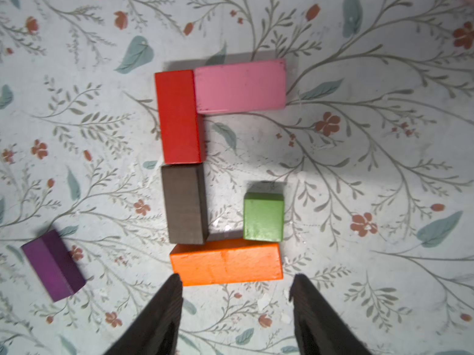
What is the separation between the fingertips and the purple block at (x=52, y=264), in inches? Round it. Looks like 8 in.
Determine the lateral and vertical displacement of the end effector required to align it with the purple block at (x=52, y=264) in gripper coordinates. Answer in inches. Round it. Move 7 in to the left and 3 in down.
